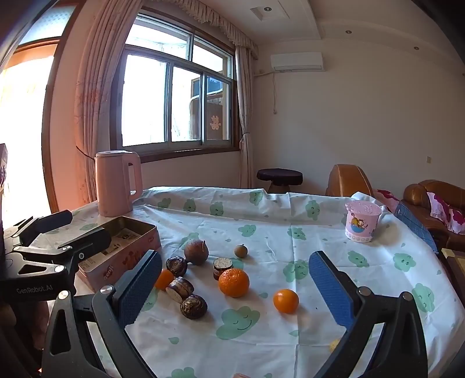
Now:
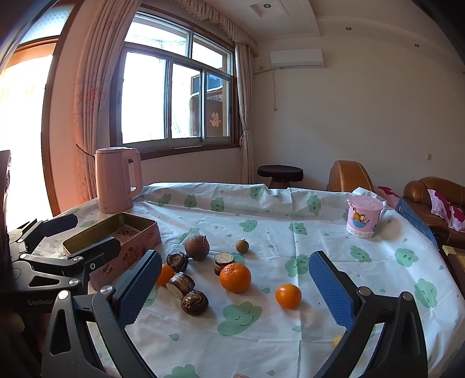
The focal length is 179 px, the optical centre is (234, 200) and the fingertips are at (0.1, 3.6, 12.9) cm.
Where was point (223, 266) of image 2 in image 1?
[222, 271]
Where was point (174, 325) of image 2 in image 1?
[174, 329]
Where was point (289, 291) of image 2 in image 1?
[286, 296]
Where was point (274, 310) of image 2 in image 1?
[272, 315]
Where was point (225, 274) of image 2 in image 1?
[224, 279]
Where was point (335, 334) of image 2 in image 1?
[332, 338]
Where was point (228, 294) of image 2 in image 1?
[226, 299]
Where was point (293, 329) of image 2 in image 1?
[290, 334]
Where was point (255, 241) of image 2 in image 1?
[254, 246]
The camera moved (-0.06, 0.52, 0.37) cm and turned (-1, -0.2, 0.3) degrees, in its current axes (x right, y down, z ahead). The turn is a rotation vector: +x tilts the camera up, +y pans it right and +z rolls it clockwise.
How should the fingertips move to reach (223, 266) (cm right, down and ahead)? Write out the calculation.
In image 1: (222, 271)
Lens distortion: small
With the camera's turn undone = (222, 271) rotated by (1, 0.2, -0.3) degrees = (223, 267)
Shift in y = 267 - 266 = 1 px, too small to triangulate
Depth by eye ≈ 27.0 cm
Right of the camera ≈ -1.8 cm
Down from the camera ≈ 10.5 cm
From the fingertips = (right, down, depth) - fingertips = (-1.8, 10.5, 27.0) - (0.1, 3.6, 12.9) = (-1.9, 6.9, 14.1) cm
Between the fingers? no
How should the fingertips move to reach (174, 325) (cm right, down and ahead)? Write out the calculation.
In image 1: (174, 329)
Lens distortion: too large to triangulate
Depth by eye ≈ 17.7 cm
Right of the camera ≈ -7.6 cm
Down from the camera ≈ 16.0 cm
From the fingertips = (right, down, depth) - fingertips = (-7.6, 16.0, 17.7) - (0.1, 3.6, 12.9) = (-7.7, 12.4, 4.8) cm
Between the fingers? no
